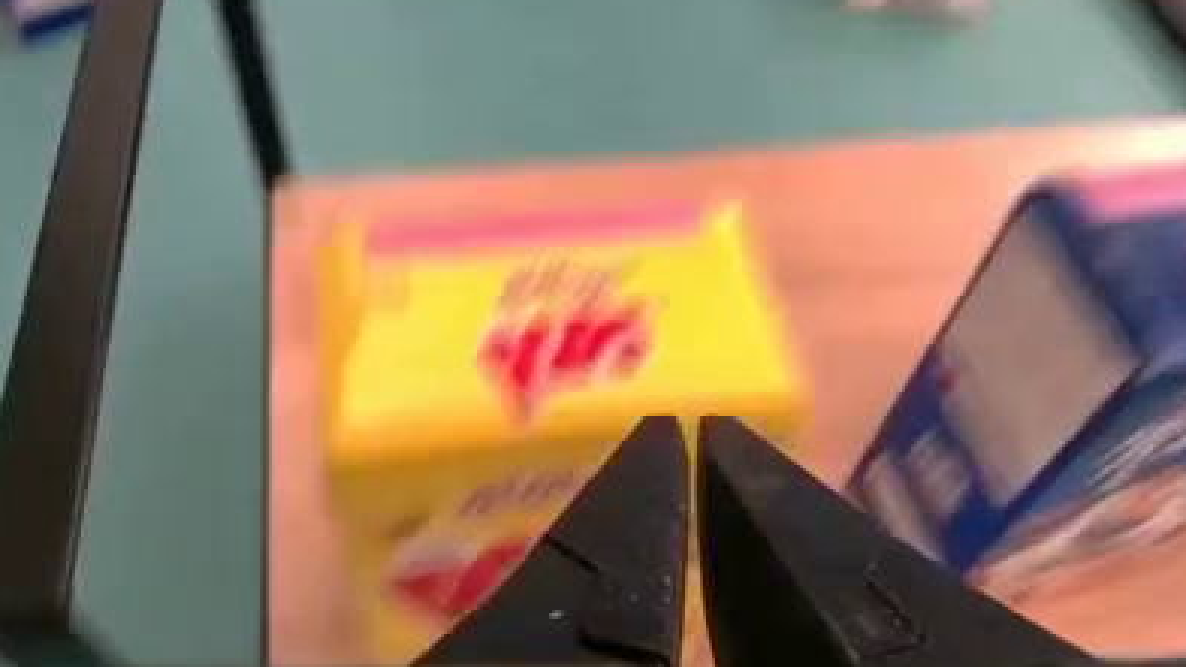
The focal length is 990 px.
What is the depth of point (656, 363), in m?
0.15
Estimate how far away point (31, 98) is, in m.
0.39
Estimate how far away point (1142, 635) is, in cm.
26.3
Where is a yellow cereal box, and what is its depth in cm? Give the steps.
Position in the image: (523, 333)
Edge pixels: (325, 445), (801, 411)
Size in the image = sqrt((801 - 325)**2 + (445 - 411)**2) = 477 px
True size ~ 7.0 cm
Depth = focal length * true size / size in the image = 990 * 7.0 / 477 = 14.5 cm
